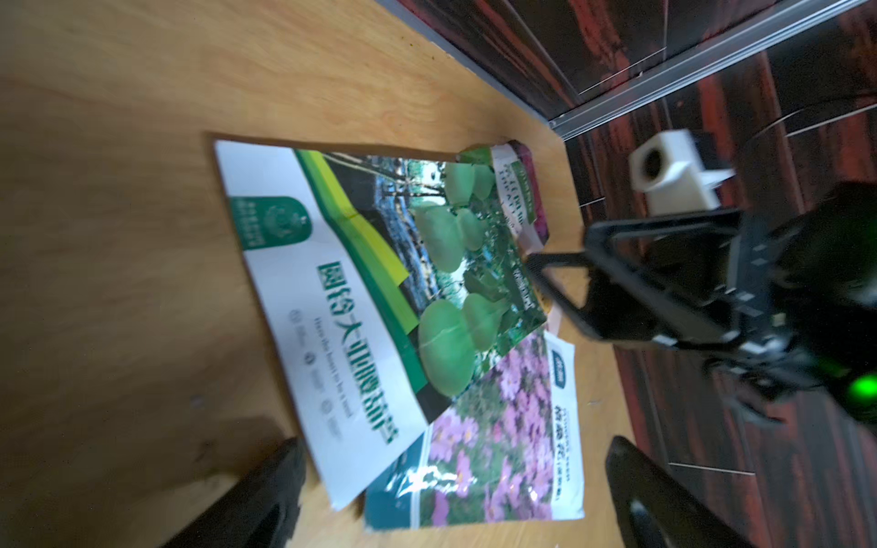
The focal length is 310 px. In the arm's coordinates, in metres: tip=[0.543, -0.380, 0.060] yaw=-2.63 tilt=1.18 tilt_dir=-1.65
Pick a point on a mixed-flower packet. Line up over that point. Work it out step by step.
Mixed-flower packet: pixel (491, 466)
Where the gripper would land: (379, 446)
Offset right in the picture ≈ 0.068 m
Offset up in the picture ≈ -0.012 m
Picture right, in the arm's axes = (cos(yaw), sin(yaw)) = (cos(-2.63), sin(-2.63)) = (-0.872, -0.490)
Picture up, in the arm's axes = (-sin(yaw), cos(yaw)) = (0.490, -0.872)
Move = offset right × picture right + offset up × picture up = 0.068 × (-0.872, -0.490) + (-0.012) × (0.490, -0.872) = (-0.065, -0.023) m
Target = tip + move = (0.543, -0.380) + (-0.065, -0.023) = (0.478, -0.403) m
Distance to move = √((-0.065)² + (-0.023)²) = 0.069 m
Lined up to begin with (within 0.02 m)? 0.069 ≥ 0.02, so no
